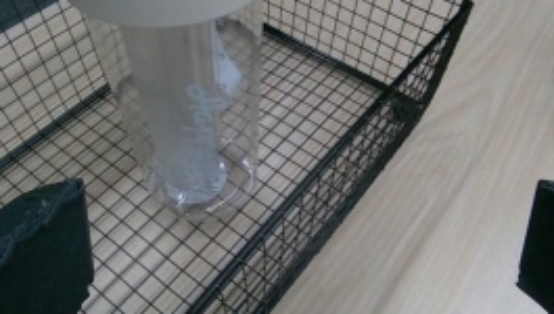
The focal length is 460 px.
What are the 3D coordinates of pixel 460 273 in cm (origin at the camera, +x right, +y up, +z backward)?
(11.3, -7.1, -27.9)

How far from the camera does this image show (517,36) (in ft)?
1.35

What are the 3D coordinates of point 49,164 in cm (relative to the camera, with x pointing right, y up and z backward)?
(-16.3, -0.5, -31.8)

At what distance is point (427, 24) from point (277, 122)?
0.600 ft

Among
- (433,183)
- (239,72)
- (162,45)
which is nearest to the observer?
(162,45)

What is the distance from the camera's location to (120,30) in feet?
0.52

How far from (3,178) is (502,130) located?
36.6 centimetres

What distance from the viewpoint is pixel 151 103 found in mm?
190

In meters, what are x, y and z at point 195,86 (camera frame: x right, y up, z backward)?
(-0.033, 0.028, -0.185)

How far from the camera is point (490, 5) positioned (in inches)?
17.24

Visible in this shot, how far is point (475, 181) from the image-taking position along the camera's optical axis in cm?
32.0

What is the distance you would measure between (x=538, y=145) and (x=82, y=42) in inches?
14.86

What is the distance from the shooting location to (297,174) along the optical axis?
0.32 metres

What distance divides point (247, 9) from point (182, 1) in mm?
29

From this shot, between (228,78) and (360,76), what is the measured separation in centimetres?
20.5

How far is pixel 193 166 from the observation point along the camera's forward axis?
0.23 meters

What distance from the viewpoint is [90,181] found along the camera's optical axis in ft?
1.02

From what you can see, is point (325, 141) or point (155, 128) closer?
point (155, 128)

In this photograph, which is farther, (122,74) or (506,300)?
(506,300)

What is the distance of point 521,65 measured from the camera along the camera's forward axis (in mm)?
390

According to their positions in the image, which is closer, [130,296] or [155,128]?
[155,128]

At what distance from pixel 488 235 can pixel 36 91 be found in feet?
1.14

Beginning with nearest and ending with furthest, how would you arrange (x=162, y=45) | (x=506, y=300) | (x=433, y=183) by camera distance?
(x=162, y=45), (x=506, y=300), (x=433, y=183)
